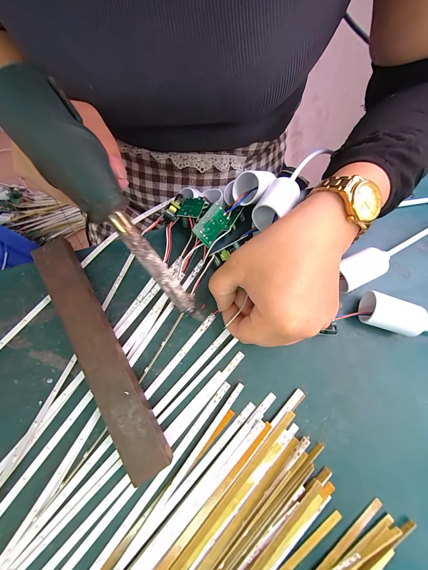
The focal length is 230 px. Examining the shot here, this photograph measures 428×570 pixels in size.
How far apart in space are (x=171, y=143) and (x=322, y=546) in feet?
1.312

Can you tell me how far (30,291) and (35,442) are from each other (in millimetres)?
125

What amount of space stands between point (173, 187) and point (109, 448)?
11.41 inches

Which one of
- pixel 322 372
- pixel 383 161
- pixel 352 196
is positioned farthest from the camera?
pixel 322 372

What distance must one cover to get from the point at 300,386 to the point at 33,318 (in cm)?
24.4

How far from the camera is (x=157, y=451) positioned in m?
0.168

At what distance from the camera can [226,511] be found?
17.4cm

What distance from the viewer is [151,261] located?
0.162 meters

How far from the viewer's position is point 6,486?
0.176 m

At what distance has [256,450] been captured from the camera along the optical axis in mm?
184

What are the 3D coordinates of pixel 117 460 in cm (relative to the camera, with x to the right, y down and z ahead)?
(-7.6, 13.8, 18.2)

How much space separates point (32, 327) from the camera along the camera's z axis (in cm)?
20.6

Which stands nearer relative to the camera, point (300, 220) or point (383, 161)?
point (300, 220)

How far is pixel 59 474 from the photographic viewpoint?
6.90 inches

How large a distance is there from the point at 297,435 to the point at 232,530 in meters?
0.081

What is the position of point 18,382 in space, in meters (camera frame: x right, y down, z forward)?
(-0.165, 0.082, 0.196)

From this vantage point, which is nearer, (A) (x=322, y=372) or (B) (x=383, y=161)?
(B) (x=383, y=161)

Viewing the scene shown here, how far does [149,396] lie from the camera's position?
0.633 feet

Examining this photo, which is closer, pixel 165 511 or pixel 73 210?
pixel 165 511

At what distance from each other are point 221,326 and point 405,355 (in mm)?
171

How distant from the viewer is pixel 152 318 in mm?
206

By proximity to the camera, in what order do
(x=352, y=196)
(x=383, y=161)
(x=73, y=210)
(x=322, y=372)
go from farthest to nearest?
(x=73, y=210)
(x=322, y=372)
(x=383, y=161)
(x=352, y=196)

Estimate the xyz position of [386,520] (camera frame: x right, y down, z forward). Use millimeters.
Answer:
(133, 181, 179)
